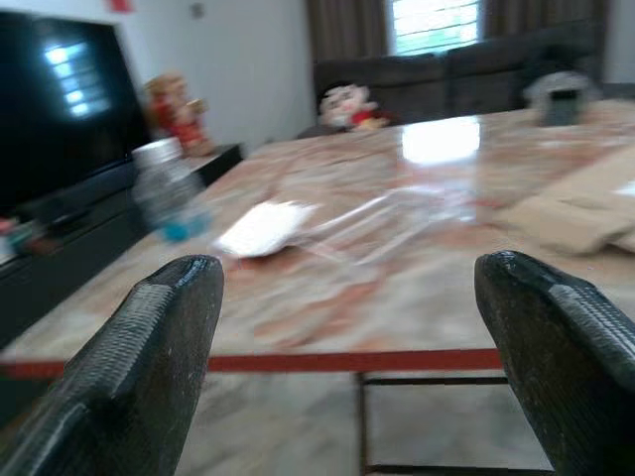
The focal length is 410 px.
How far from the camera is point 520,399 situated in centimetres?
8.4

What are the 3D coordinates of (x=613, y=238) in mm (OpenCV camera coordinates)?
(229, 1, 316)

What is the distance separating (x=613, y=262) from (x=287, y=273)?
269 mm

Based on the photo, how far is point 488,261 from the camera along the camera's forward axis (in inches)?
3.81

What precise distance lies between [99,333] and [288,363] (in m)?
0.229

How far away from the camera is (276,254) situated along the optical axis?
17.04 inches

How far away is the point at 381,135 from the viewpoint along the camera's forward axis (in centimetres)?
93.2

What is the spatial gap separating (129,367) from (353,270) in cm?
32.3

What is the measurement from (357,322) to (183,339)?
24.2 cm

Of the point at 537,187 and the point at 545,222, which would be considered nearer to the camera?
the point at 545,222

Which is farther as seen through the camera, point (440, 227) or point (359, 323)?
point (440, 227)

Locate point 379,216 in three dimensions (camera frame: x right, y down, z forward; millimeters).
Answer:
(68, -23, 477)

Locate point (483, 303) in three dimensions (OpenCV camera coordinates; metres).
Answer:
(0.040, 0.017, 0.101)

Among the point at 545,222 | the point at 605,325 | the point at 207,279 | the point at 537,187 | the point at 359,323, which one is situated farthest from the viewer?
the point at 537,187

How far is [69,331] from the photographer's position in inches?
14.63

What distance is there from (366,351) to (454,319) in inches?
2.64

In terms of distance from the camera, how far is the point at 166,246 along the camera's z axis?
19.98 inches

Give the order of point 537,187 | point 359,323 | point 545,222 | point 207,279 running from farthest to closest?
1. point 537,187
2. point 545,222
3. point 359,323
4. point 207,279

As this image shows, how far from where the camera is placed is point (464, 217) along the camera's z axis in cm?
43.4

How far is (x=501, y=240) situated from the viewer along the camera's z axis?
1.226 ft

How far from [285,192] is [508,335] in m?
0.561

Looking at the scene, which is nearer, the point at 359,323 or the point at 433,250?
the point at 359,323

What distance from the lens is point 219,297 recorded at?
0.343 ft
